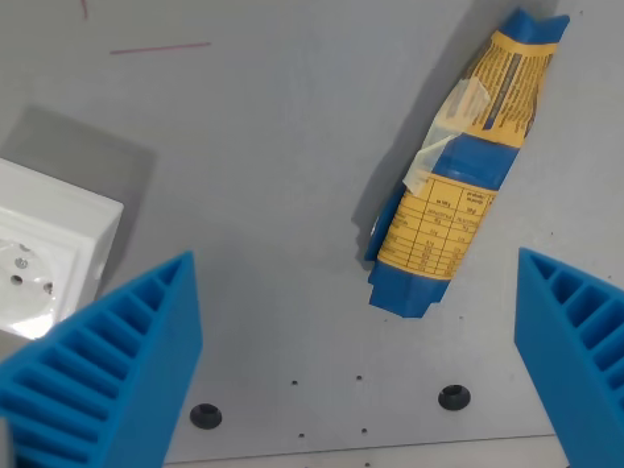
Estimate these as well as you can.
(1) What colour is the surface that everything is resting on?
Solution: The surface is grey.
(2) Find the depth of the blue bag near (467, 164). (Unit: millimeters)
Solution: 361 millimeters
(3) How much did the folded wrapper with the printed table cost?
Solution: The photo can't tell me that.
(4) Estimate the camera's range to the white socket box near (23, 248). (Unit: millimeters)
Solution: 373 millimeters
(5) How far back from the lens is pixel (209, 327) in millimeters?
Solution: 427 millimeters
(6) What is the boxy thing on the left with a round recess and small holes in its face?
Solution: It looks like an electrical socket in a surface-mounted box.
